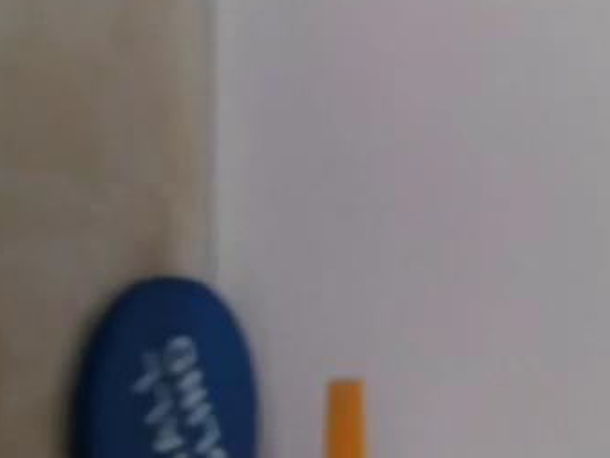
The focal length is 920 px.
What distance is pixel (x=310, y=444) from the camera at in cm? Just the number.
17.4
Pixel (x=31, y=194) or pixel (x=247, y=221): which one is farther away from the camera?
pixel (x=247, y=221)
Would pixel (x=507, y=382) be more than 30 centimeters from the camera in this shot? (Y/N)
N
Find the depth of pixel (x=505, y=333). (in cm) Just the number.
16.5
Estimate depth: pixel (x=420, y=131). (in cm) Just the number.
17.5
